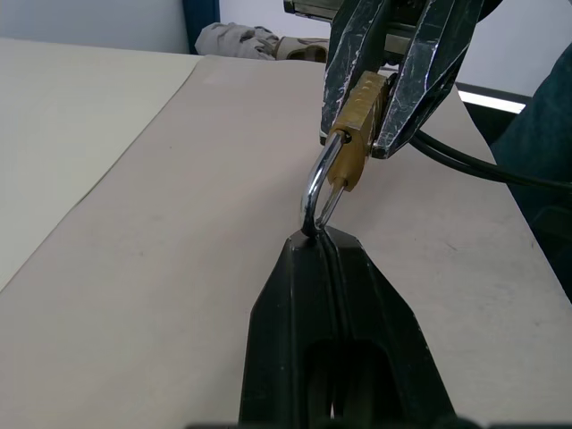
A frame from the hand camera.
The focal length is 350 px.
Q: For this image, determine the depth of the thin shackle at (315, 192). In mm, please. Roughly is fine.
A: 81
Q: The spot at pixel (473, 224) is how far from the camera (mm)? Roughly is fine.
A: 281
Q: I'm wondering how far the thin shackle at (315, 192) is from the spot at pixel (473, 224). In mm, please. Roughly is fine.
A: 247
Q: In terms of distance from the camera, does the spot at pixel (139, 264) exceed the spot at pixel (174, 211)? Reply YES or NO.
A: NO.
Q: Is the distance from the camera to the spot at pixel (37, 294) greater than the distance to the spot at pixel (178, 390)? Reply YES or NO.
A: YES.
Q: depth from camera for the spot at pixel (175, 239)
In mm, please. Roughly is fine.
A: 257
